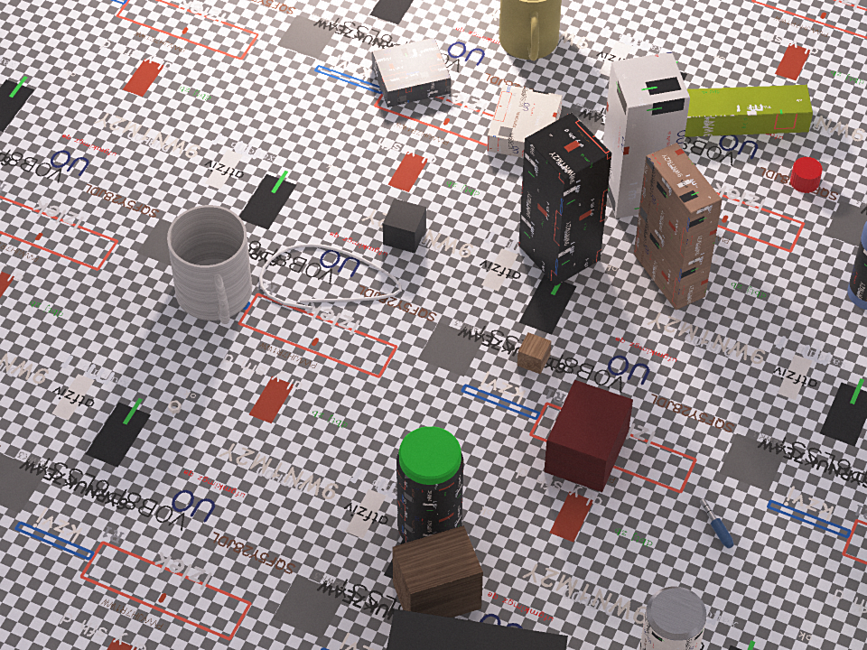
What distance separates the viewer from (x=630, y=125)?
98.57 inches

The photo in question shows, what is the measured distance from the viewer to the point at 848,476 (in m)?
2.434

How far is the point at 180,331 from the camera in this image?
2.543 metres

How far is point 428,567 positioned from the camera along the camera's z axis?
2.275 m

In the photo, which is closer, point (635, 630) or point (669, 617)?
point (669, 617)

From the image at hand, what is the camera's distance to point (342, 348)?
2531 millimetres

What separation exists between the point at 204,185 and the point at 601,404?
584mm

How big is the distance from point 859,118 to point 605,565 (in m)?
0.716

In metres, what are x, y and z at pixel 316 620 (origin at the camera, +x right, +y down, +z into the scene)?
(-0.123, 0.310, 2.328)

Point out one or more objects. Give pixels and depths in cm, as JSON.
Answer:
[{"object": "box", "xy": [676, 226], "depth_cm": 246.4}]

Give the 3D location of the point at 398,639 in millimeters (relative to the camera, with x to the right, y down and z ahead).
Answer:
(-35, 313, 2209)

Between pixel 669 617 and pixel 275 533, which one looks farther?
pixel 275 533

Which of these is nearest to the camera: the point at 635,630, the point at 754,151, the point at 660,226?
the point at 635,630

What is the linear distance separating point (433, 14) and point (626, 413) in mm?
686

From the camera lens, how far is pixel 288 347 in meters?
2.531

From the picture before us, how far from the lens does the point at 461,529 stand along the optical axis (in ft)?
7.549

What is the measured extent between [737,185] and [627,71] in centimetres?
24.9

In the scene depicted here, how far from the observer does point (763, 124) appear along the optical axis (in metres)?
2.703
